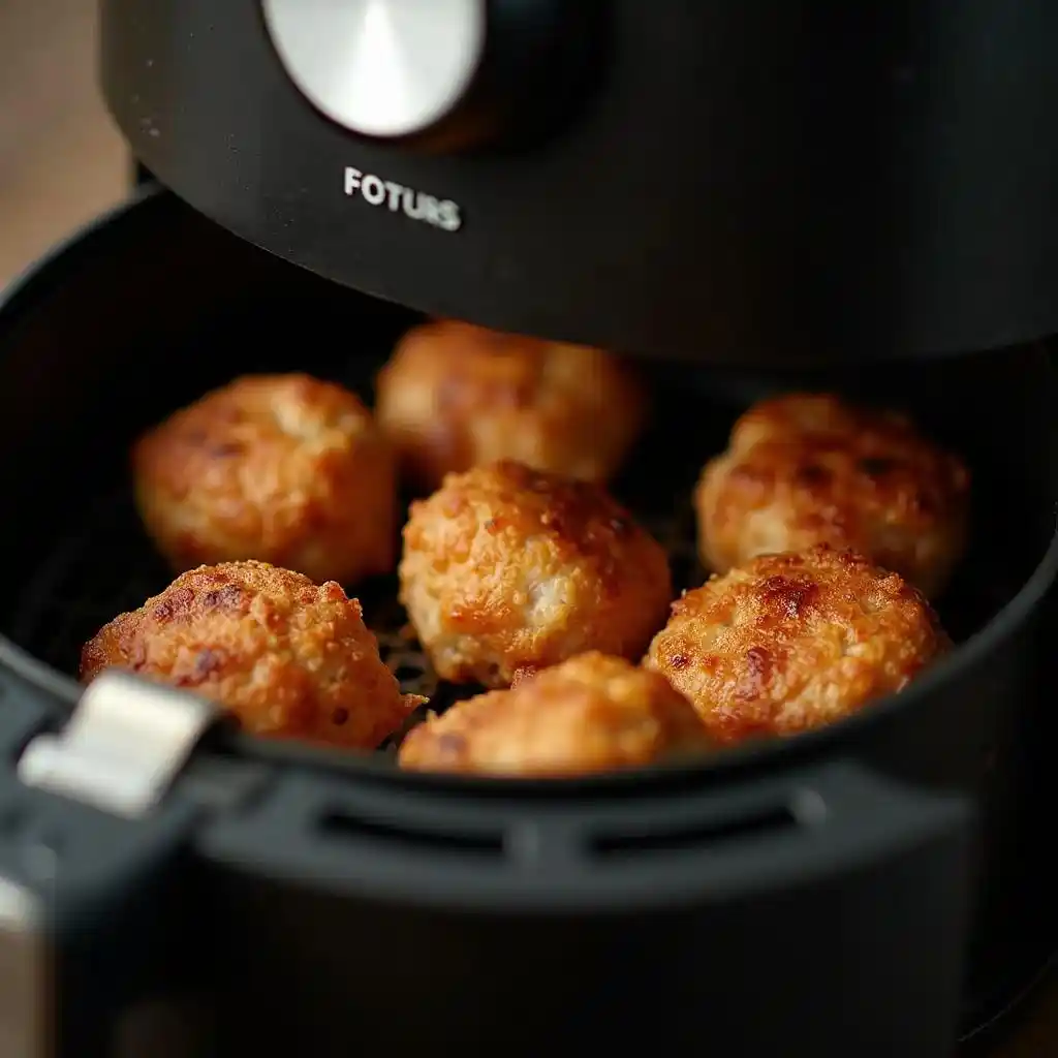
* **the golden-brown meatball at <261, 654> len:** 5 cm
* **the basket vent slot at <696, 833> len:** 3 cm
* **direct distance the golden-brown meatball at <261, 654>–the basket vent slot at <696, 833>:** 10 cm
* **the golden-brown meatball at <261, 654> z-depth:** 47 cm
